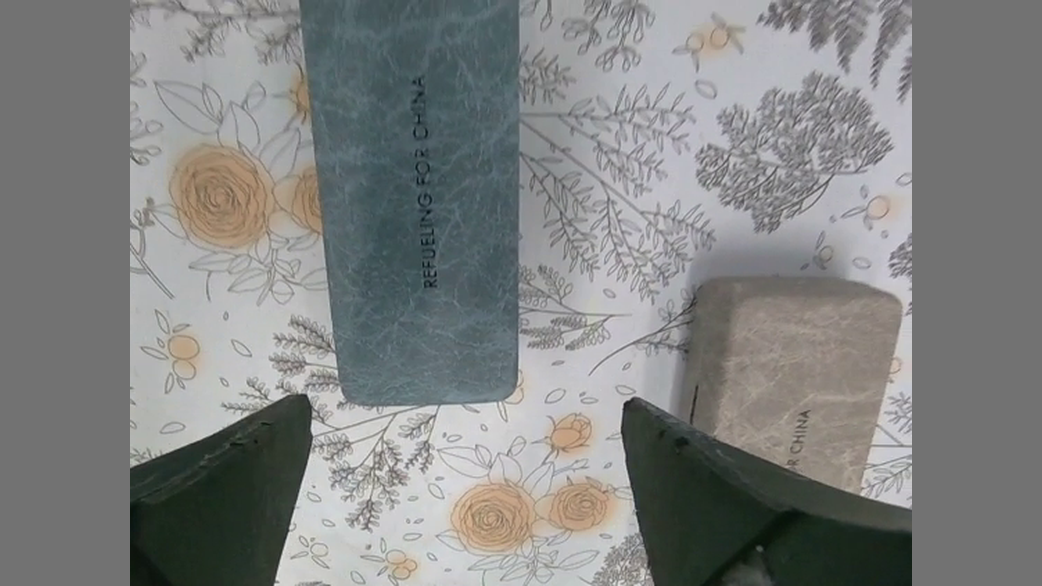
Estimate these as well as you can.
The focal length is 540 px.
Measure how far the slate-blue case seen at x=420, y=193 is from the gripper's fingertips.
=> 7.3 cm
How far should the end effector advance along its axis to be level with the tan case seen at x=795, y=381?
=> 3.6 cm
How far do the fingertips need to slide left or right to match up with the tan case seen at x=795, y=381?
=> right: 12.3 cm
